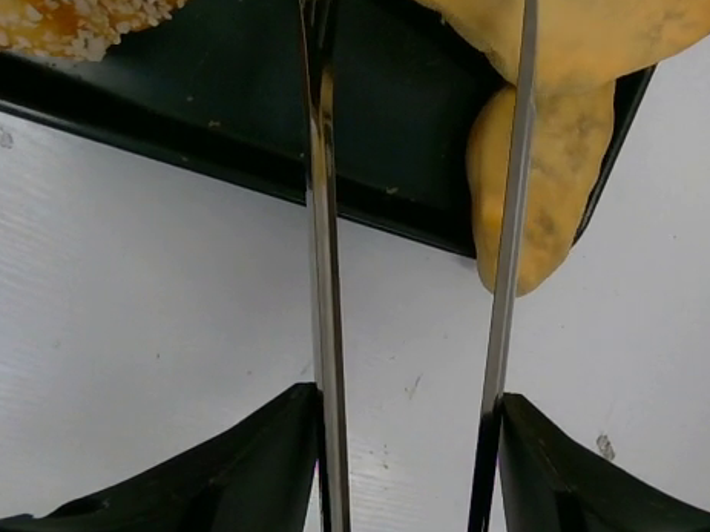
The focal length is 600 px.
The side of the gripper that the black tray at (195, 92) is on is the left.
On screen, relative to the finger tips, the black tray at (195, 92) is higher.
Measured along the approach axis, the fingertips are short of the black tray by 5.5 inches.
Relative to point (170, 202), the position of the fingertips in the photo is lower.
